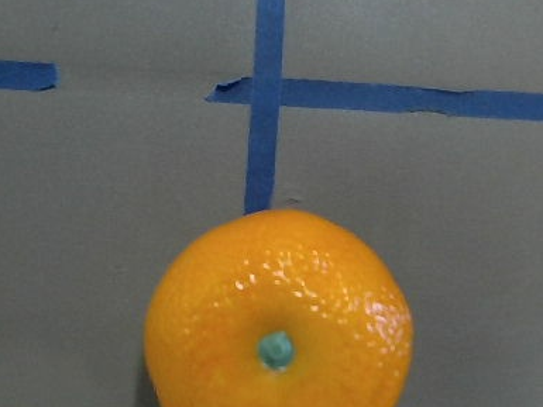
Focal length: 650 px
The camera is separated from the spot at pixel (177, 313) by 17.0 cm.
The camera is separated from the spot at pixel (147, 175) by 22.1 cm.
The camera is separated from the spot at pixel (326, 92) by 22.6 cm.
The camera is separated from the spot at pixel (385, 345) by 17.0 cm.
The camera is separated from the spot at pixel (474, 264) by 22.5 cm.
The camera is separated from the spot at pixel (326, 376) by 16.5 cm.
